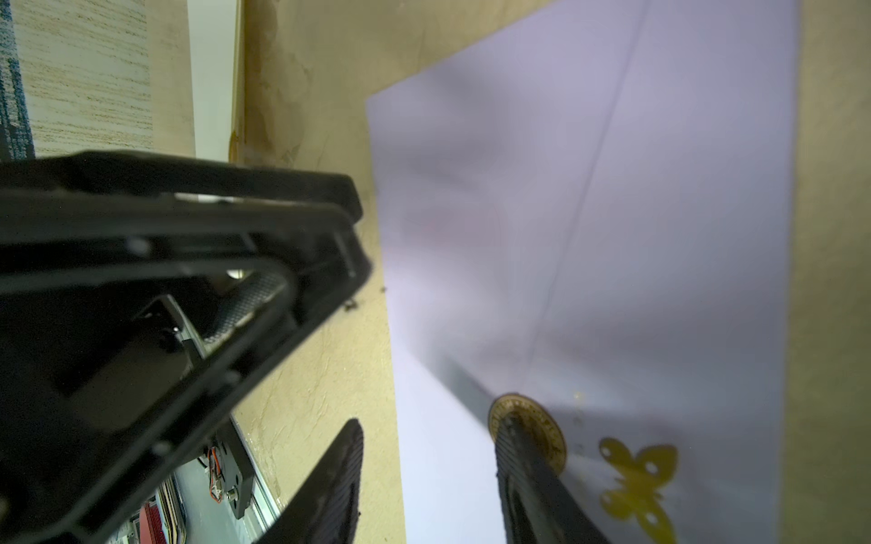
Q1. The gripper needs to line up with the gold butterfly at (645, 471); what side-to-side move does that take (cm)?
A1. 5.2 to the right

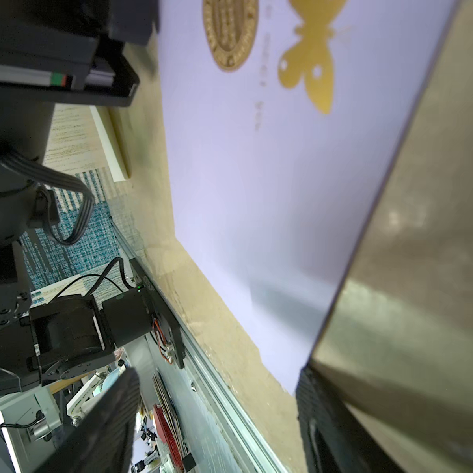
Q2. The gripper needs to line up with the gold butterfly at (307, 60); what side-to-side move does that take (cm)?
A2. 1.8 to the right

